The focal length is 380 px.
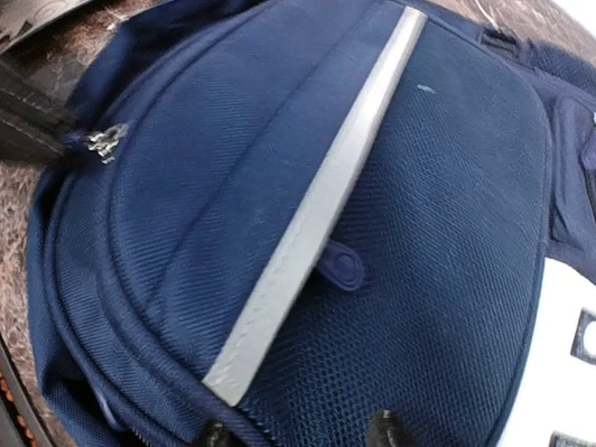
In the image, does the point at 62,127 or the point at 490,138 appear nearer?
the point at 62,127

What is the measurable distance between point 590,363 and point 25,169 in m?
0.35

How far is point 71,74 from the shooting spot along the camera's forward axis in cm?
25.7

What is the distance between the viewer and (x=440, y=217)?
5.34 inches

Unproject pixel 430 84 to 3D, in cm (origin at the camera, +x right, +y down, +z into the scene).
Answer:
(6.3, -6.6, 16.8)

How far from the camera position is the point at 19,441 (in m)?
0.15

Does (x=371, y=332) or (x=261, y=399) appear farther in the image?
(x=371, y=332)

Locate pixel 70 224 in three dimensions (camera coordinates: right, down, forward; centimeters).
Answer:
(-7.4, 0.0, 10.9)

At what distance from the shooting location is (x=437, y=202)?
5.43 inches

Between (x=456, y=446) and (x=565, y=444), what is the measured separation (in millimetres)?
66

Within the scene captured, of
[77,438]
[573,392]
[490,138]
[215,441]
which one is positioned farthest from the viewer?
[490,138]

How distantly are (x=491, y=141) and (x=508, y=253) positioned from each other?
0.06 meters

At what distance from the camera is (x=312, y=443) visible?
0.09 metres

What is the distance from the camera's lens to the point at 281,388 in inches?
3.67

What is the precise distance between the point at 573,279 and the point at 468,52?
0.469ft

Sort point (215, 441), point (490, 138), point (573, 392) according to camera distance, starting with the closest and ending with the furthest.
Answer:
point (215, 441) → point (573, 392) → point (490, 138)

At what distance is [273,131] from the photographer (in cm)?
11.9

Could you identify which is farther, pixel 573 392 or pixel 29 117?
pixel 573 392

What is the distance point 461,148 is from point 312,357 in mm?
111

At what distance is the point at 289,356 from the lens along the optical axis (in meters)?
0.10

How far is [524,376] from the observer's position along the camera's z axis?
0.411 ft

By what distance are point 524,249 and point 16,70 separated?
19.7 cm

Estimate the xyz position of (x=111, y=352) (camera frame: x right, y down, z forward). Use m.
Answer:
(-0.052, 0.036, 0.095)
